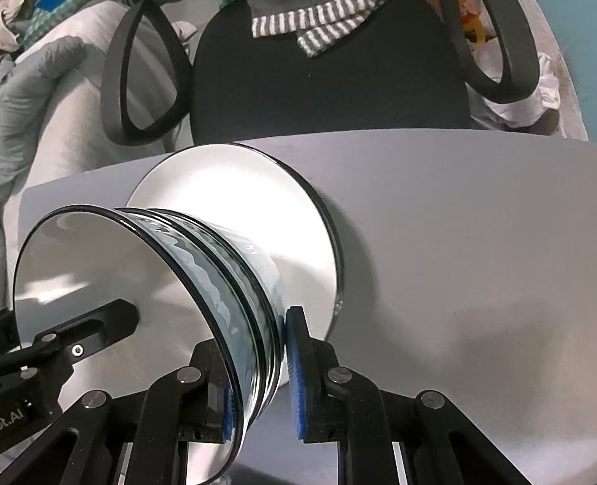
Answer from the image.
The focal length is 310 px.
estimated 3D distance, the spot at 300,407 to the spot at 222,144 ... 5.8 in
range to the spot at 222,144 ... 6.6 in
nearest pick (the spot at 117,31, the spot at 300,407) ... The spot at 300,407
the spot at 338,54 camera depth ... 16.2 in
